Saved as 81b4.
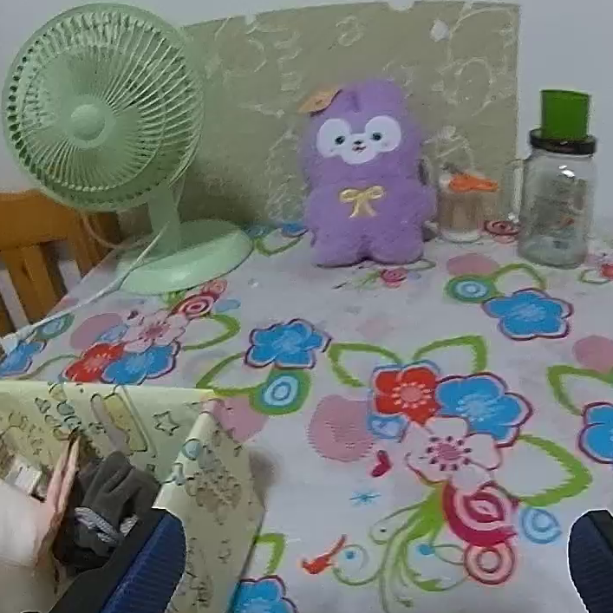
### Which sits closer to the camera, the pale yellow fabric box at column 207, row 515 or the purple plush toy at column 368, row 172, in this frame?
pale yellow fabric box

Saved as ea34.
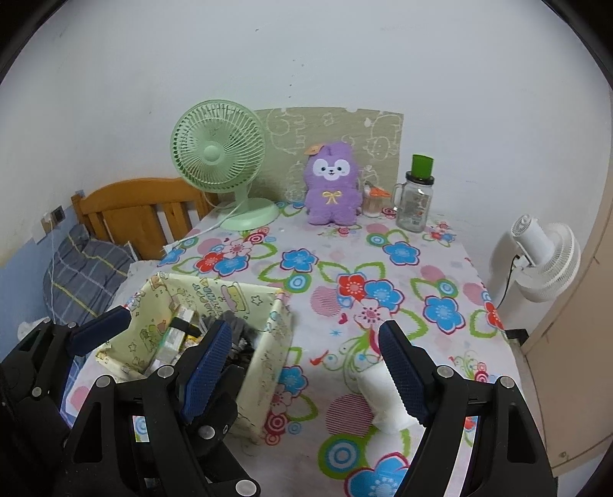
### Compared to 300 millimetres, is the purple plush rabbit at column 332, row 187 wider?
Nope.

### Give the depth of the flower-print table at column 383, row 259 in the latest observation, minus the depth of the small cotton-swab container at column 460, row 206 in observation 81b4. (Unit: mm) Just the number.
-124

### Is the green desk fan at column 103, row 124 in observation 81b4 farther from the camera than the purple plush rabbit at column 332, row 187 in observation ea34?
Nope.

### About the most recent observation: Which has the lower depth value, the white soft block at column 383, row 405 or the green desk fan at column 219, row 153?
white soft block

